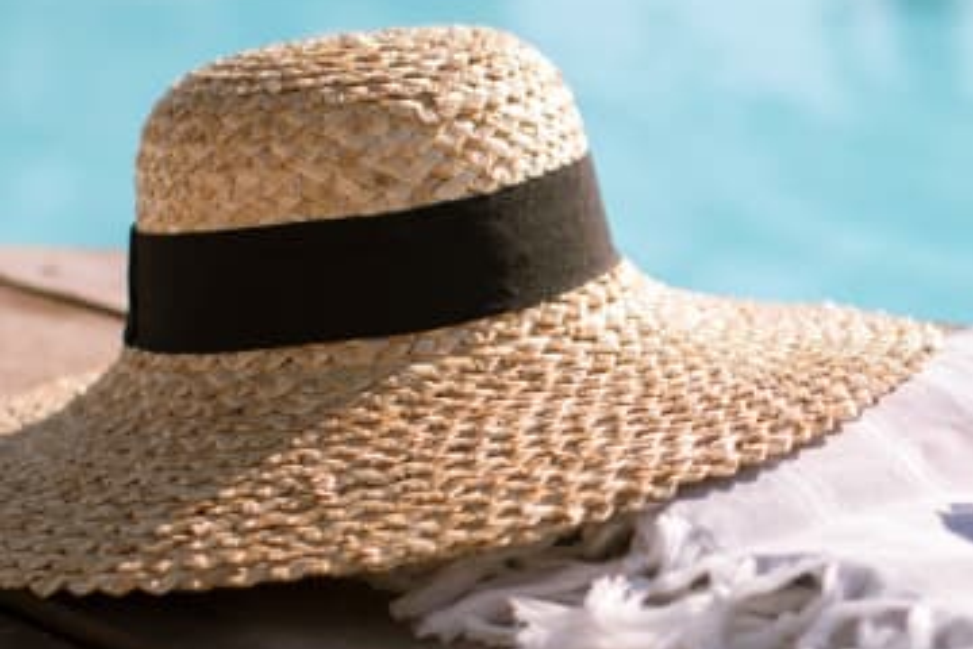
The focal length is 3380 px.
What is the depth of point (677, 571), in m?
1.25
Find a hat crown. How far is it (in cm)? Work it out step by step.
Location: (352, 131)
Opposite edges: (136, 163), (568, 98)
Apparent size = sqrt((568 - 136)^2 + (163 - 98)^2) = 437 px
Physical size ≈ 18.0 cm
Depth = focal length * physical size / apparent size = 3380 * 18.0 / 437 = 139.2 cm
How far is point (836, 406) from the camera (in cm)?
137.0
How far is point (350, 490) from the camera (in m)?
1.32
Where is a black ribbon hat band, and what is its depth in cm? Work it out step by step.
Location: (371, 271)
Opposite edges: (128, 315), (609, 233)
Apparent size = sqrt((609 - 128)^2 + (315 - 233)^2) = 488 px
Physical size ≈ 20.0 cm
Depth = focal length * physical size / apparent size = 3380 * 20.0 / 488 = 138.5 cm
